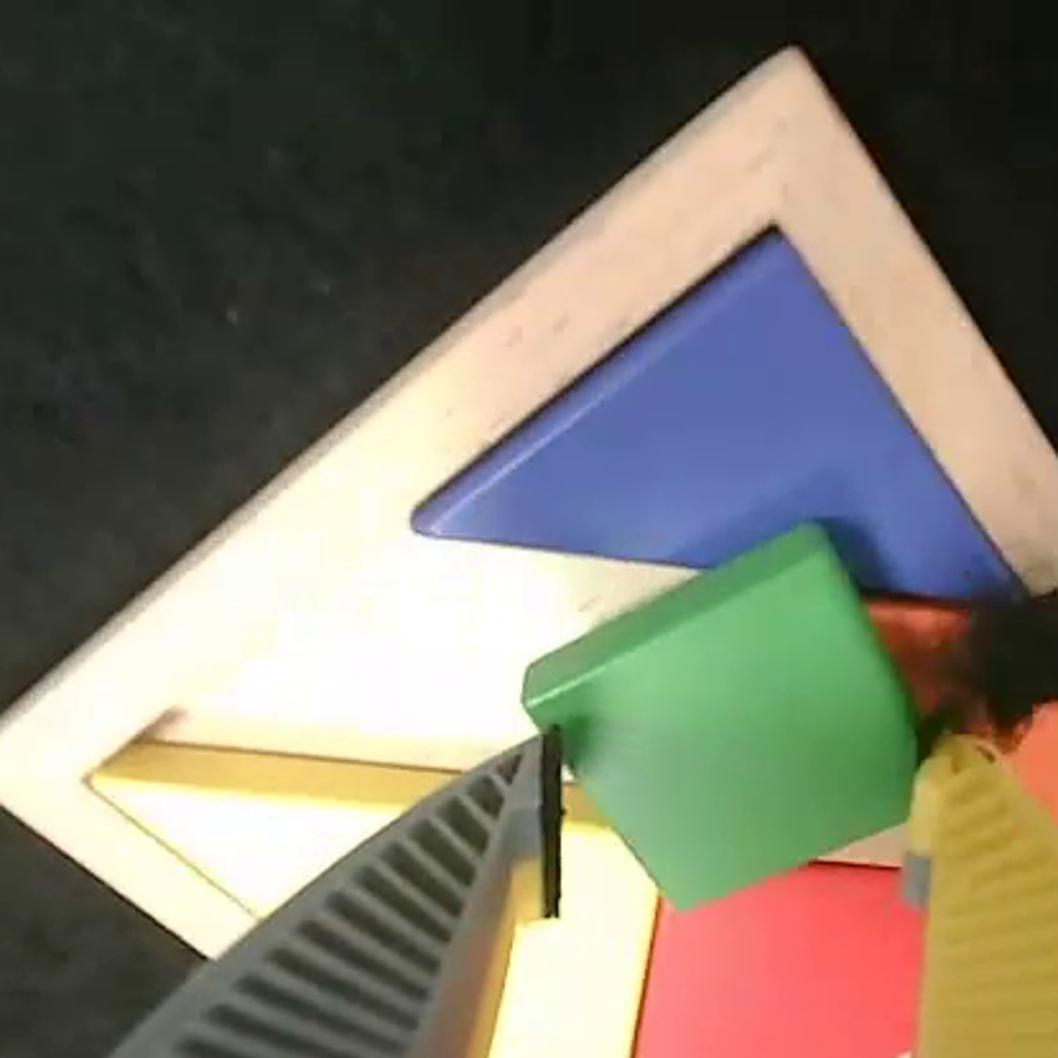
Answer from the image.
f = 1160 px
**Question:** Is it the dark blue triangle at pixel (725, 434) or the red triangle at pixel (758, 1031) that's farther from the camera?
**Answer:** the red triangle

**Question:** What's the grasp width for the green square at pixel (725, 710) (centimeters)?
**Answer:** 3cm

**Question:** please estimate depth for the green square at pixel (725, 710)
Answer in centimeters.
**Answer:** 12cm

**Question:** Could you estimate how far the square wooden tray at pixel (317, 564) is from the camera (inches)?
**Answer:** 5in

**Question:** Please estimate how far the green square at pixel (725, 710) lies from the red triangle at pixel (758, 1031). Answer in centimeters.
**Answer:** 6cm

